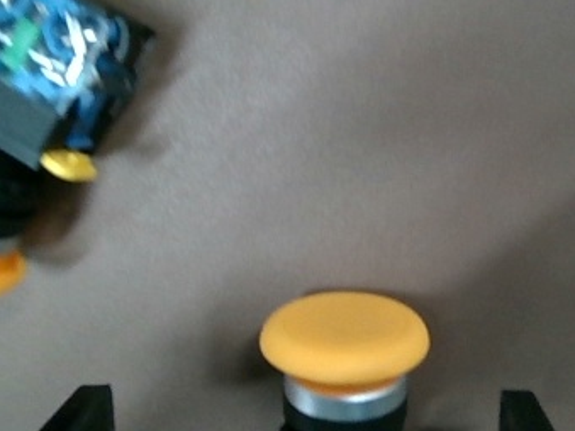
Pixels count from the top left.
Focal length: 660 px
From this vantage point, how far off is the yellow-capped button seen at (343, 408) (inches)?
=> 5.6 inches
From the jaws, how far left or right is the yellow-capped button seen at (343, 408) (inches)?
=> 0.3 inches to the right
